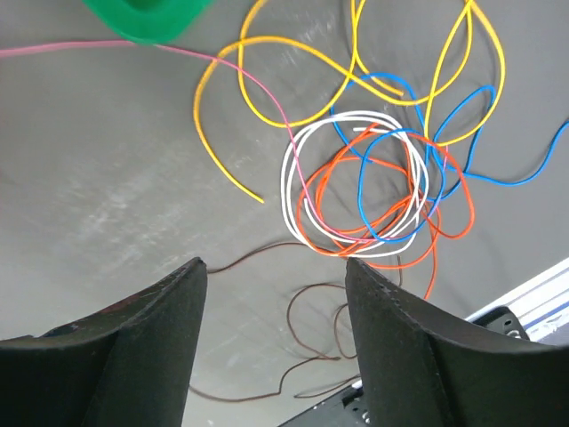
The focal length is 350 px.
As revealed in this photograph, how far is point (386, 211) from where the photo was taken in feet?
0.854

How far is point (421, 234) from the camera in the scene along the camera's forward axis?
277mm

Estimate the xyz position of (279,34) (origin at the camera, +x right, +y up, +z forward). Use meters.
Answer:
(-0.003, 0.100, 0.190)

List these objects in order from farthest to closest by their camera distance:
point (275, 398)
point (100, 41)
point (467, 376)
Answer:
1. point (275, 398)
2. point (100, 41)
3. point (467, 376)

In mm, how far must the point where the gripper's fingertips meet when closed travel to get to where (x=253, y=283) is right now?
135

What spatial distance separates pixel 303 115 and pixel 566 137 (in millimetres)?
197

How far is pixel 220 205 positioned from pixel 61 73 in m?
0.116

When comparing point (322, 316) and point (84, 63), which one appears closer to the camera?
point (84, 63)

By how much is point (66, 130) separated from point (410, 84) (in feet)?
0.679

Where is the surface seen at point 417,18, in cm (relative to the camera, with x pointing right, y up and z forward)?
(7.5, 11.2, 19.5)

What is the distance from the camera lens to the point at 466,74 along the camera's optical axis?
0.215m

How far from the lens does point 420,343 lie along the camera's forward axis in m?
0.072

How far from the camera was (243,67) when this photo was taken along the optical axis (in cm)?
19.6

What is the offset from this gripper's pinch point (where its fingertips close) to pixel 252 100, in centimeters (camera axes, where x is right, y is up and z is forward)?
(-1.5, 8.9, 5.7)

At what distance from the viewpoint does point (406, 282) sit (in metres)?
0.302

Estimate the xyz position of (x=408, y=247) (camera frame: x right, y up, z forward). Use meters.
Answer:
(0.101, -0.025, 0.282)

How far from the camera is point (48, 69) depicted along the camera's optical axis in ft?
0.599

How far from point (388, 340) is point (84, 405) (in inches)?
2.78

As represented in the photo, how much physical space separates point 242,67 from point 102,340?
17.0cm

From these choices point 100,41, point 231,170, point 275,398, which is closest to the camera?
point 100,41

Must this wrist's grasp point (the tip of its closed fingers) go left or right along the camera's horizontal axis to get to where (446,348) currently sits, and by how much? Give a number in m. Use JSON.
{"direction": "right", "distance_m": 0.033}

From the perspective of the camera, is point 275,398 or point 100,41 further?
point 275,398

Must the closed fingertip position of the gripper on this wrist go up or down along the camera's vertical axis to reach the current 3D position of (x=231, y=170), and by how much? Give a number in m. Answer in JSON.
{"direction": "up", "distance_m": 0.050}

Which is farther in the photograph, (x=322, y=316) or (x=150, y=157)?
(x=322, y=316)

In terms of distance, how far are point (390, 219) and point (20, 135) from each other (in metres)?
0.246

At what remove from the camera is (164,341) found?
0.095 m

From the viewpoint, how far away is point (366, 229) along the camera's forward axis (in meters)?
0.266
